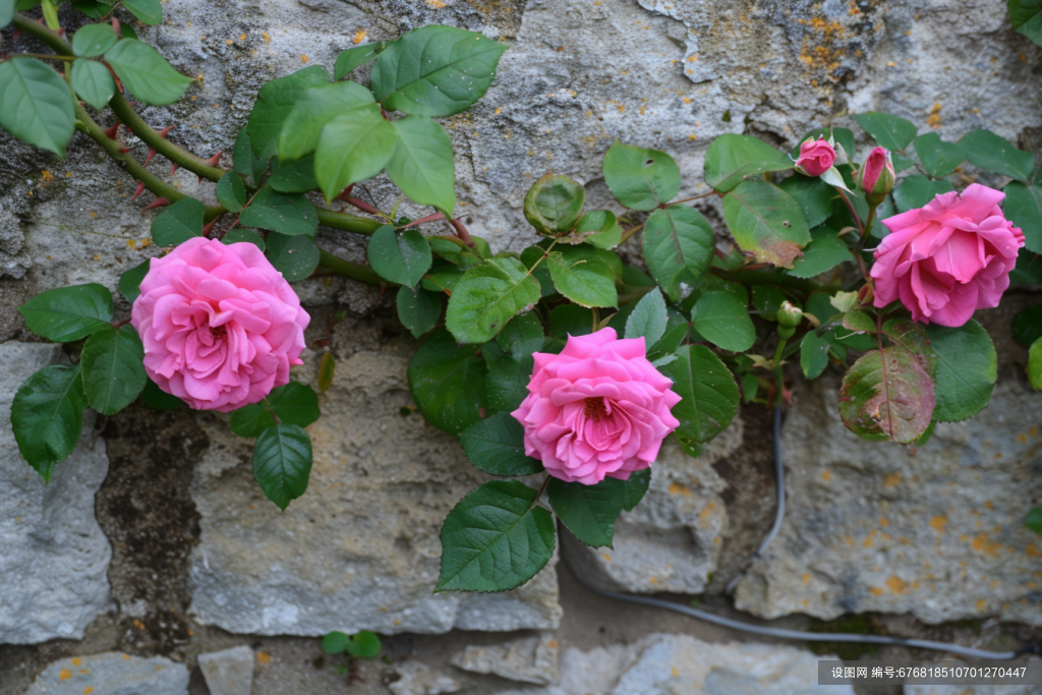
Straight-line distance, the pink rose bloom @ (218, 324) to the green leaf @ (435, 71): 14 centimeters.
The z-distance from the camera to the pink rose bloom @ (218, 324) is 33 centimeters.
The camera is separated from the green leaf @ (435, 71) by 37 centimeters.
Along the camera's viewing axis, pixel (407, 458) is 48 centimeters out.
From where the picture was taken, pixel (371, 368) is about 47 centimeters away.
